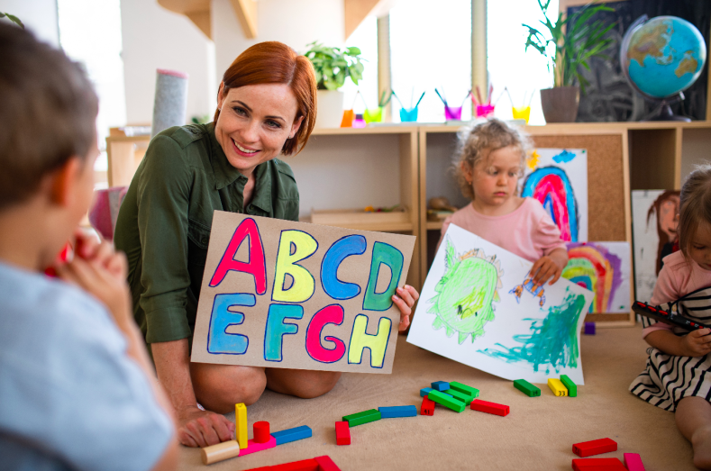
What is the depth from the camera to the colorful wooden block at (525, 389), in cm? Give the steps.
Edge pixels: (514, 379), (539, 396)
Real size across the line of sight ≈ 7.1 cm
Size in the image = √((539 - 514)² + (396 - 379)²) = 30 px
Focal length ≈ 510 px
Depth = focal length × real size / size in the image = 510 × 7.1 / 30 = 120.7 cm
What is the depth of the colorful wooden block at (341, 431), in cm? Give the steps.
Edge pixels: (341, 421), (344, 444)
Real size across the line of sight ≈ 4.6 cm
Size in the image = √((344 - 341)² + (444 - 421)²) = 23 px
Depth = focal length × real size / size in the image = 510 × 4.6 / 23 = 102.0 cm
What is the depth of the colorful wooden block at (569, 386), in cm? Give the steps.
Edge pixels: (563, 374), (576, 396)
Real size across the line of sight ≈ 6.0 cm
Size in the image = √((576 - 563)² + (396 - 374)²) = 26 px
Depth = focal length × real size / size in the image = 510 × 6.0 / 26 = 117.7 cm
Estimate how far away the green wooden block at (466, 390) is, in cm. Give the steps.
Edge pixels: (449, 382), (479, 395)
Real size across the line of sight ≈ 7.7 cm
Size in the image = √((479 - 449)² + (395 - 382)²) = 33 px
Depth = focal length × real size / size in the image = 510 × 7.7 / 33 = 119.0 cm
